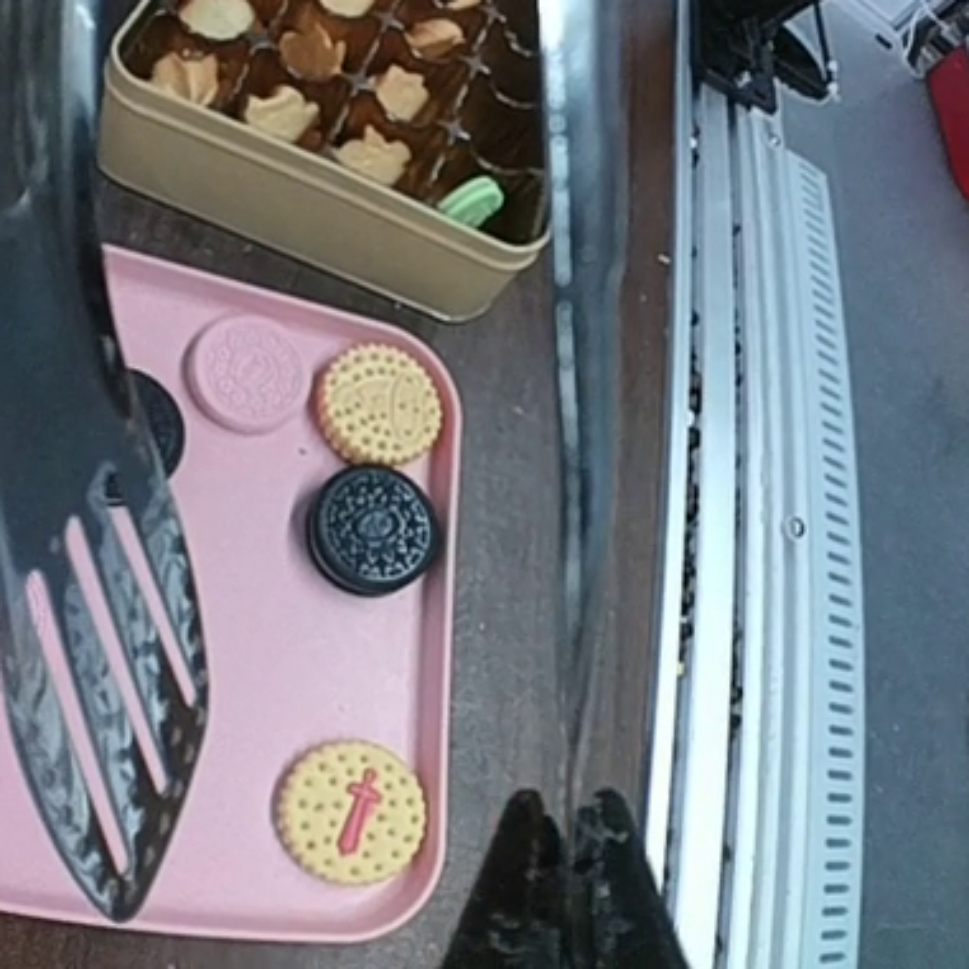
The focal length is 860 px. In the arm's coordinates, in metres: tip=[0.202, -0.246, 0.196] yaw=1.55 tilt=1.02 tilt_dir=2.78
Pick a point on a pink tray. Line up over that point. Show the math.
Pink tray: pixel (316, 665)
Where the gripper would land: (275, 811)
Error right in the image ≈ 0.011 m
Error up in the image ≈ 0.050 m
Image right, in the arm's axes = (cos(yaw), sin(yaw)) = (cos(1.55), sin(1.55)) = (0.021, 1.000)
Image up, in the arm's axes = (-sin(yaw), cos(yaw)) = (-1.000, 0.021)
Move = error right × image right + error up × image up = 0.011 × (0.021, 1.000) + 0.050 × (-1.000, 0.021) = (-0.050, 0.012) m
New position = tip + move = (0.202, -0.246) + (-0.050, 0.012) = (0.152, -0.234) m
Length of the move = √((-0.050)² + 0.012²) = 0.051 m
Already lined up (within 0.02 m)? 0.051 ≥ 0.02, so no
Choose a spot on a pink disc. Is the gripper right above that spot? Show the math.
Pink disc: pixel (247, 375)
Where the gripper would land: (275, 811)
Error right in the image ≈ -0.029 m
Error up in the image ≈ 0.145 m
Image right, in the arm's axes = (cos(yaw), sin(yaw)) = (cos(1.55), sin(1.55)) = (0.021, 1.000)
Image up, in the arm's axes = (-sin(yaw), cos(yaw)) = (-1.000, 0.021)
Move = error right × image right + error up × image up = -0.029 × (0.021, 1.000) + 0.145 × (-1.000, 0.021) = (-0.146, -0.026) m
New position = tip + move = (0.202, -0.246) + (-0.146, -0.026) = (0.056, -0.272) m
Length of the move = √((-0.146)² + (-0.026)²) = 0.148 m
Lined up (within 0.02 m)? 0.148 ≥ 0.02, so no
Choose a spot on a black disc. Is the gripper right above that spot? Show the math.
Black disc: pixel (372, 525)
Where the gripper would land: (275, 811)
Error right in the image ≈ 0.022 m
Error up in the image ≈ 0.099 m
Image right, in the arm's axes = (cos(yaw), sin(yaw)) = (cos(1.55), sin(1.55)) = (0.021, 1.000)
Image up, in the arm's axes = (-sin(yaw), cos(yaw)) = (-1.000, 0.021)
Move = error right × image right + error up × image up = 0.022 × (0.021, 1.000) + 0.099 × (-1.000, 0.021) = (-0.099, 0.024) m
New position = tip + move = (0.202, -0.246) + (-0.099, 0.024) = (0.103, -0.222) m
Length of the move = √((-0.099)² + 0.024²) = 0.102 m
Lined up (within 0.02 m)? 0.102 ≥ 0.02, so no
